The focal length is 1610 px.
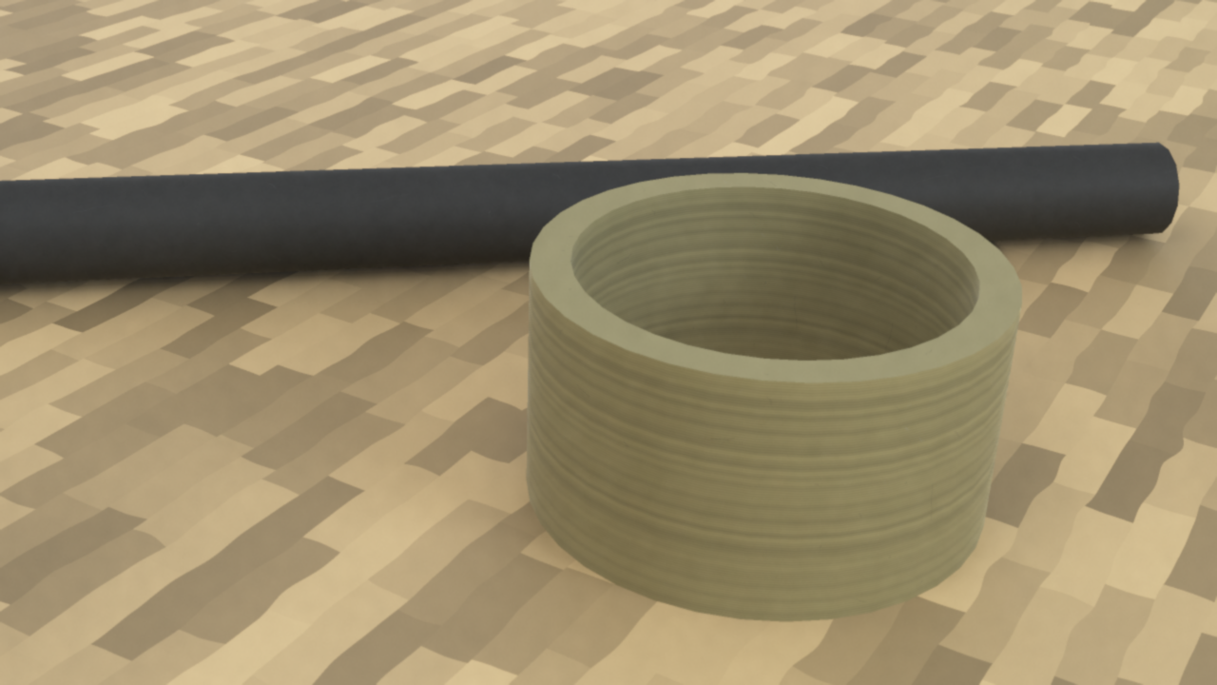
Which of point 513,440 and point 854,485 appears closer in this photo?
point 854,485

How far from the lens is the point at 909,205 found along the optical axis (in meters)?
0.33

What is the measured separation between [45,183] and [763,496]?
204 millimetres

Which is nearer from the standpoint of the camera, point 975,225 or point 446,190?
point 446,190

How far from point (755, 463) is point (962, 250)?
71 mm

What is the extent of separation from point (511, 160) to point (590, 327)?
0.680ft

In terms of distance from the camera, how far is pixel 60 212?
0.38 m

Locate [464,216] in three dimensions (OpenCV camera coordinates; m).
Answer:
(-0.035, -0.031, 0.392)

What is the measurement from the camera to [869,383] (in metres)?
0.26

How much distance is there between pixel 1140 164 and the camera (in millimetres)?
425

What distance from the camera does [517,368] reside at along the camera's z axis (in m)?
0.36

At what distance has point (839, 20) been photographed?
2.023 ft

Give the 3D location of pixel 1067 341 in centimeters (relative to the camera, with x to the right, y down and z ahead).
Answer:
(10.9, 0.0, 38.4)

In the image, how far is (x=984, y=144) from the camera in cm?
50.2

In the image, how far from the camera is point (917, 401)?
26.9 centimetres

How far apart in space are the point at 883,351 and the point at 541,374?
8.3 centimetres

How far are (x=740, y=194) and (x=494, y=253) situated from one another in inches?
3.33

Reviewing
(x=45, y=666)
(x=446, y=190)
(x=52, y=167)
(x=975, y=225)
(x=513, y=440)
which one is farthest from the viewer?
(x=52, y=167)

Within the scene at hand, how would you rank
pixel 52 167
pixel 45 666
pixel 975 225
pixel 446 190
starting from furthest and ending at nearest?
pixel 52 167 > pixel 975 225 > pixel 446 190 > pixel 45 666

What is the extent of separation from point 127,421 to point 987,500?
17.5 centimetres

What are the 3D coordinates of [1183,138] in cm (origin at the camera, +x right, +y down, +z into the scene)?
(18.3, -6.5, 51.3)

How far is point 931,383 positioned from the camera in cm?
26.8

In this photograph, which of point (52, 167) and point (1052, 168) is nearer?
point (1052, 168)
